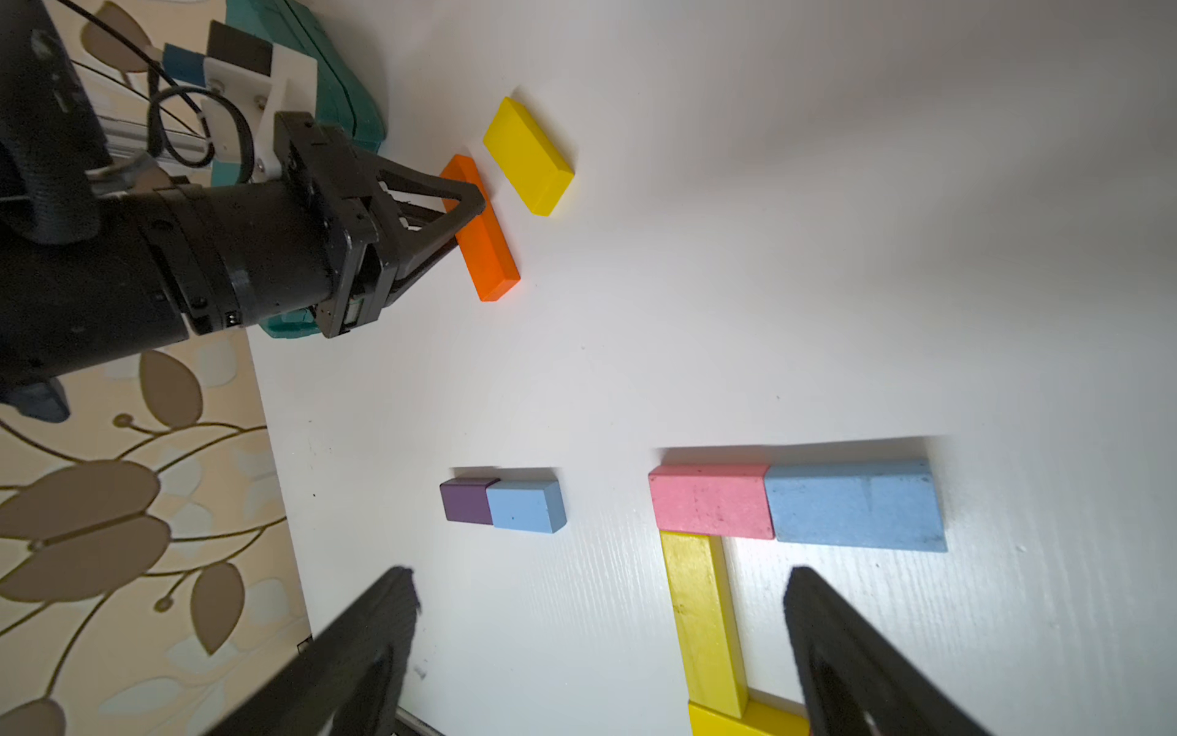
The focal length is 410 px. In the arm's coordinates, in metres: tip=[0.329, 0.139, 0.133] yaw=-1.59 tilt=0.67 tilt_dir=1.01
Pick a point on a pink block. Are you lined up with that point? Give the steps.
Pink block: pixel (708, 499)
Spot straight below the gripper: (742, 445)
Gap right in the picture ≈ -0.011 m
Gap up in the picture ≈ -0.023 m
Picture right, in the arm's axes = (cos(yaw), sin(yaw)) = (cos(-1.59), sin(-1.59)) = (-0.019, -1.000)
Picture up, in the arm's axes = (-sin(yaw), cos(yaw)) = (1.000, -0.019)
Move = gap right × picture right + gap up × picture up = -0.011 × (-0.019, -1.000) + (-0.023) × (1.000, -0.019) = (-0.023, 0.011) m
New position = tip + move = (0.329, 0.139) + (-0.023, 0.011) = (0.306, 0.150) m
Distance to move = √((-0.023)² + 0.011²) = 0.025 m
Lined up (within 0.02 m)? 0.025 ≥ 0.02, so no
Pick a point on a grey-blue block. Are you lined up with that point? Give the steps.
Grey-blue block: pixel (856, 504)
Spot straight below the gripper: (742, 445)
Gap right in the picture ≈ 0.048 m
Gap up in the picture ≈ -0.008 m
Picture right, in the arm's axes = (cos(yaw), sin(yaw)) = (cos(-1.59), sin(-1.59)) = (-0.019, -1.000)
Picture up, in the arm's axes = (-sin(yaw), cos(yaw)) = (1.000, -0.019)
Move = gap right × picture right + gap up × picture up = 0.048 × (-0.019, -1.000) + (-0.008) × (1.000, -0.019) = (-0.009, -0.048) m
New position = tip + move = (0.329, 0.139) + (-0.009, -0.048) = (0.320, 0.091) m
Distance to move = √((-0.009)² + (-0.048)²) = 0.049 m
Lined up (within 0.02 m)? 0.049 ≥ 0.02, so no
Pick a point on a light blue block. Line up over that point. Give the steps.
Light blue block: pixel (525, 502)
Spot straight below the gripper: (742, 445)
Gap right in the picture ≈ -0.132 m
Gap up in the picture ≈ -0.058 m
Picture right, in the arm's axes = (cos(yaw), sin(yaw)) = (cos(-1.59), sin(-1.59)) = (-0.019, -1.000)
Picture up, in the arm's axes = (-sin(yaw), cos(yaw)) = (1.000, -0.019)
Move = gap right × picture right + gap up × picture up = -0.132 × (-0.019, -1.000) + (-0.058) × (1.000, -0.019) = (-0.055, 0.133) m
New position = tip + move = (0.329, 0.139) + (-0.055, 0.133) = (0.274, 0.272) m
Distance to move = √((-0.055)² + 0.133²) = 0.144 m
Already lined up (within 0.02 m)? 0.144 ≥ 0.02, so no
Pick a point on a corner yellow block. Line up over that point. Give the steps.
Corner yellow block: pixel (529, 159)
Spot straight below the gripper: (742, 445)
Gap right in the picture ≈ -0.122 m
Gap up in the picture ≈ 0.139 m
Picture right, in the arm's axes = (cos(yaw), sin(yaw)) = (cos(-1.59), sin(-1.59)) = (-0.019, -1.000)
Picture up, in the arm's axes = (-sin(yaw), cos(yaw)) = (1.000, -0.019)
Move = gap right × picture right + gap up × picture up = -0.122 × (-0.019, -1.000) + 0.139 × (1.000, -0.019) = (0.141, 0.119) m
New position = tip + move = (0.329, 0.139) + (0.141, 0.119) = (0.470, 0.258) m
Distance to move = √(0.141² + 0.119²) = 0.185 m
Already lined up (within 0.02 m)? 0.185 ≥ 0.02, so no
